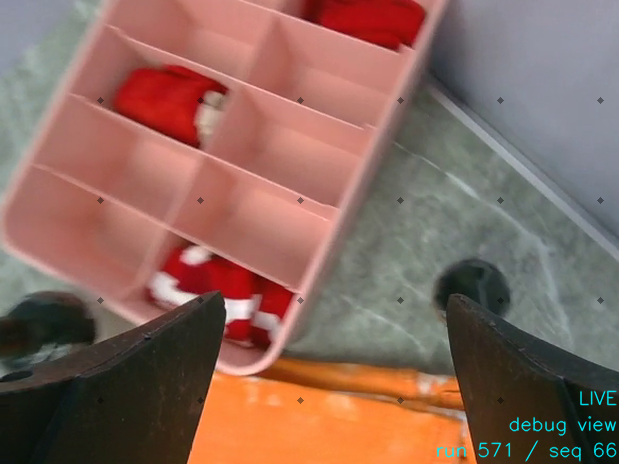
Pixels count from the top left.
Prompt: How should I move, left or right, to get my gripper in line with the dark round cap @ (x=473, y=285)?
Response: Right.

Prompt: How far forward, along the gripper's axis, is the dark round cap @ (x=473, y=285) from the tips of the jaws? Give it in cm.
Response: 5.0 centimetres.

